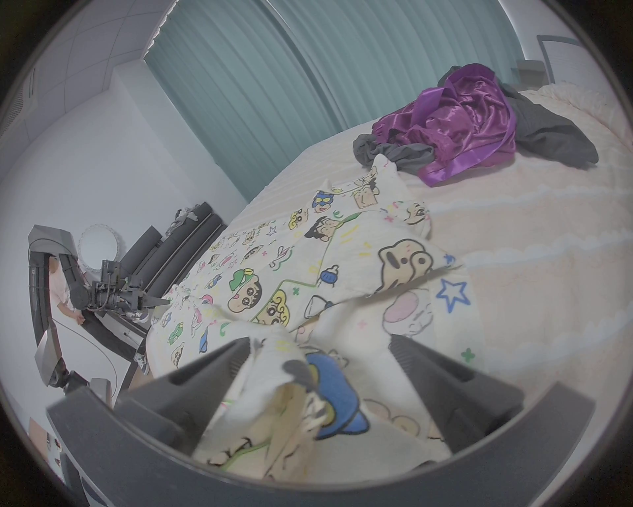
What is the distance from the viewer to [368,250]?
0.126m

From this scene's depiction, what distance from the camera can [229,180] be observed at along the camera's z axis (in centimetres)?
201.7

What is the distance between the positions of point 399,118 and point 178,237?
6.621ft

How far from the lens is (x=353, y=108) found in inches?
42.84

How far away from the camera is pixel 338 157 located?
1.654 feet

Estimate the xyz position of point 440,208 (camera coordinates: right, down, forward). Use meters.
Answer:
(0.138, -0.050, 0.159)

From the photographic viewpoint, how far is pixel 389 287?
110 mm

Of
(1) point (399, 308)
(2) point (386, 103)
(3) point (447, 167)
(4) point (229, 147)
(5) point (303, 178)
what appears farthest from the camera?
(4) point (229, 147)

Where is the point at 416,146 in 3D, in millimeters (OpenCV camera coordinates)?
(150, -160, 206)

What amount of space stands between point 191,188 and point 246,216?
70.80 inches

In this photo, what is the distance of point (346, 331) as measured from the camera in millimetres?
121

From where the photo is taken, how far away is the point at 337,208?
24.2cm

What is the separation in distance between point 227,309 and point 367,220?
19.2 cm

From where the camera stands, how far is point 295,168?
75.2cm

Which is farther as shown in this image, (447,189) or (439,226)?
(447,189)

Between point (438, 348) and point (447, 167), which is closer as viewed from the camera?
point (438, 348)

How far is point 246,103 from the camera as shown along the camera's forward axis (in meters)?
1.254

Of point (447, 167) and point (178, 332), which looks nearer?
point (447, 167)

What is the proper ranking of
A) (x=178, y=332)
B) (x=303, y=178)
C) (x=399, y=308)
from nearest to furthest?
(x=399, y=308)
(x=178, y=332)
(x=303, y=178)

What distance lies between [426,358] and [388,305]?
0.196ft

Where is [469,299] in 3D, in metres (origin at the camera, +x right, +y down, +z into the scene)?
(0.103, 0.030, 0.088)

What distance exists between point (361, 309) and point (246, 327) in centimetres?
9.5

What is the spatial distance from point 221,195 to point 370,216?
2.319m
